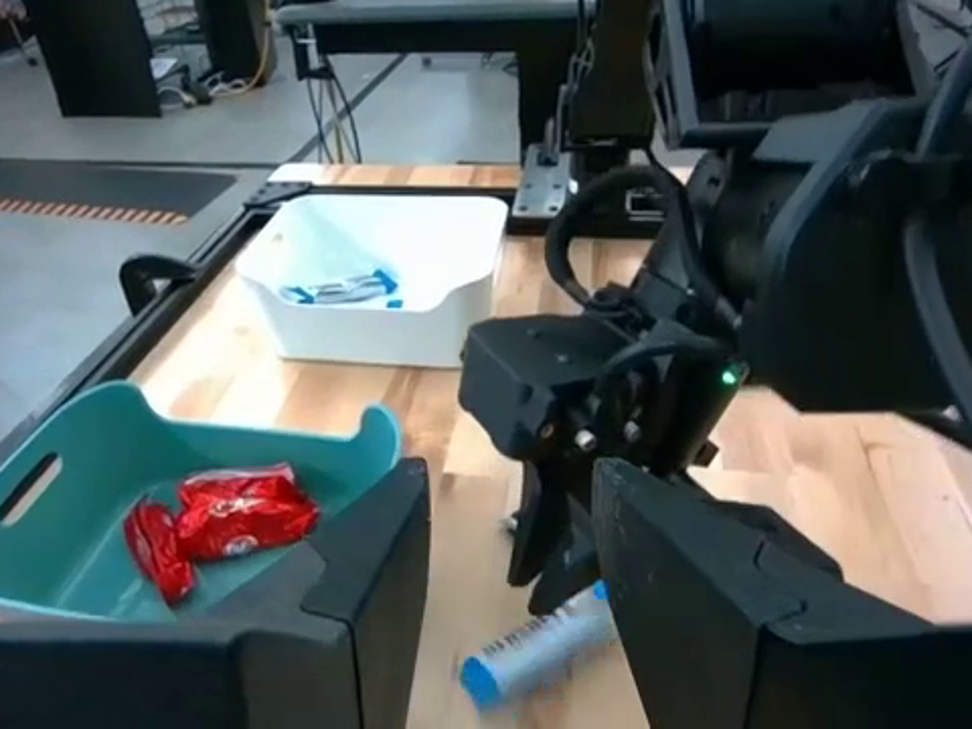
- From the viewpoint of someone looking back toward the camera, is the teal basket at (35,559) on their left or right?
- Right
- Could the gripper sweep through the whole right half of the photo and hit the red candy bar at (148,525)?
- No
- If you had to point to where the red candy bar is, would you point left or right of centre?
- Left
